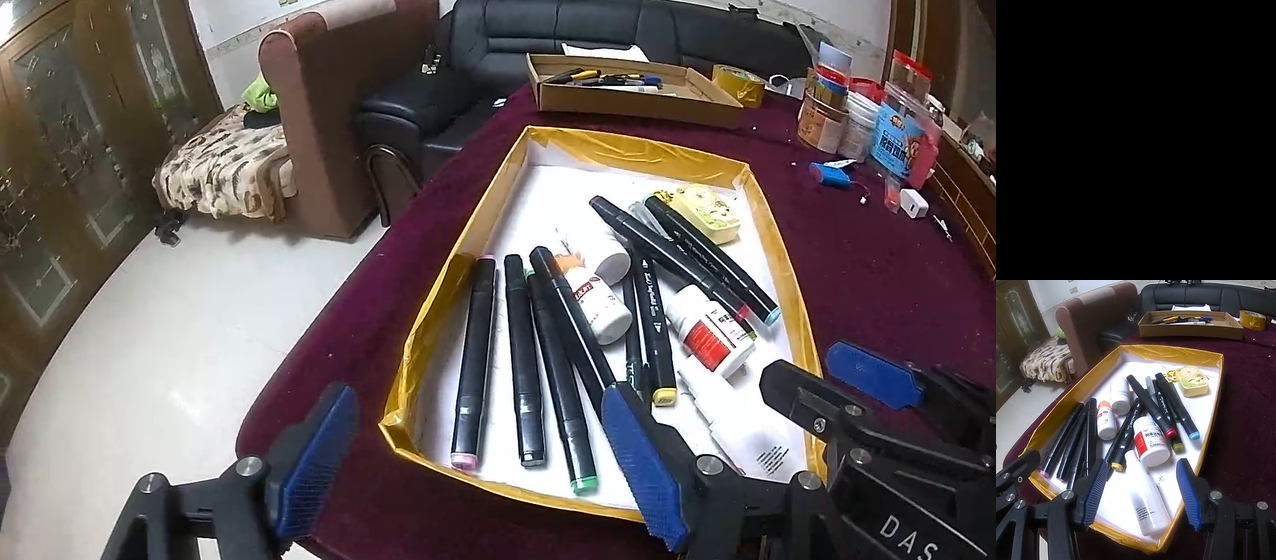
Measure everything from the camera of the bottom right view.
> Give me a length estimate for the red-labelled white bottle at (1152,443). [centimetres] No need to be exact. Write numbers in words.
six centimetres
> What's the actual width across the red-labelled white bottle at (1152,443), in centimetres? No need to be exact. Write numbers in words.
three centimetres
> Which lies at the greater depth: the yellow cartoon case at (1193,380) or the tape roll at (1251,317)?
the tape roll
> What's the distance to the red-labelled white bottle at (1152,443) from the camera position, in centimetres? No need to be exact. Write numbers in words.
eighteen centimetres
